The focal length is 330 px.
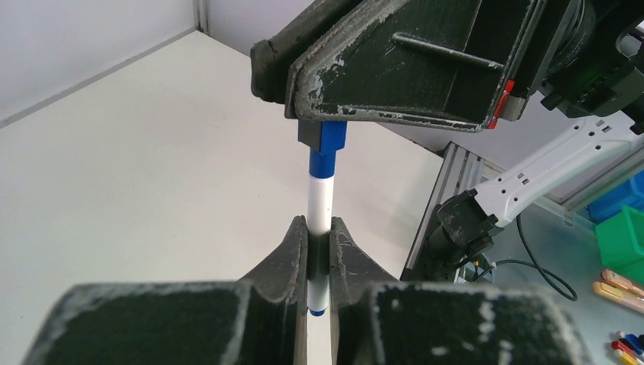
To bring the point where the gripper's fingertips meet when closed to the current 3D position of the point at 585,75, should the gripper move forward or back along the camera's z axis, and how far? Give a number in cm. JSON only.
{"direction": "forward", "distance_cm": 5.6}

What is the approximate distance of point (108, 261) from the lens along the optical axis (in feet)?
1.508

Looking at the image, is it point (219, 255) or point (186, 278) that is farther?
point (219, 255)

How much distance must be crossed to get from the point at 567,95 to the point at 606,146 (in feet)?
0.830

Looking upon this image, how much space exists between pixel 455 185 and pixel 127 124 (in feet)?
2.209

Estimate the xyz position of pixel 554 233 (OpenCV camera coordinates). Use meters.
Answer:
(0.494, 0.105, 0.691)

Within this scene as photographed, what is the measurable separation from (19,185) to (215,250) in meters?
0.316

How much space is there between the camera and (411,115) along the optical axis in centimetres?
11.4

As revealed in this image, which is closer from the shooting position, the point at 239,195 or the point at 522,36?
the point at 522,36

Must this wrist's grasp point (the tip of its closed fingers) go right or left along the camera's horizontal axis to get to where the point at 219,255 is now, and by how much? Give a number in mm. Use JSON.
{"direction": "left", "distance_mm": 159}

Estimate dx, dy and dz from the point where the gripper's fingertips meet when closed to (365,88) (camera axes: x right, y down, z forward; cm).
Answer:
(1.4, -4.6, -5.2)

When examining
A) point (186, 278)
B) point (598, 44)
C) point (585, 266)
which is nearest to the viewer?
point (598, 44)

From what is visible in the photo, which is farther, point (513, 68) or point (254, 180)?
point (254, 180)

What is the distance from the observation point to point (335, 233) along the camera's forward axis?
0.116 meters

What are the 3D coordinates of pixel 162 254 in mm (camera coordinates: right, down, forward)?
(-239, 105, 483)

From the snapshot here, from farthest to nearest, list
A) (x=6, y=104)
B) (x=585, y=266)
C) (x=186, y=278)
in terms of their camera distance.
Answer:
(x=585, y=266) → (x=6, y=104) → (x=186, y=278)

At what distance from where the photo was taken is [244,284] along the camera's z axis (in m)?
0.035

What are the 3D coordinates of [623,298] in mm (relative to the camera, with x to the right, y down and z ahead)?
(563, 214, 607)

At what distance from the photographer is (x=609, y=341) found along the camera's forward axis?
1.844ft

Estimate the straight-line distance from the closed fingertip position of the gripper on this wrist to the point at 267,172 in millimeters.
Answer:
483

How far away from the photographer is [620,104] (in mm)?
207

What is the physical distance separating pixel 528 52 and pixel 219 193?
0.517 m

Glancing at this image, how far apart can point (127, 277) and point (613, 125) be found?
0.657 meters

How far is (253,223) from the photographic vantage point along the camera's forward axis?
548 millimetres

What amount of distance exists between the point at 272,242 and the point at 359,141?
320mm

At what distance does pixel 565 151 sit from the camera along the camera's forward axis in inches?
16.49

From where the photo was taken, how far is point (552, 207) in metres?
0.738
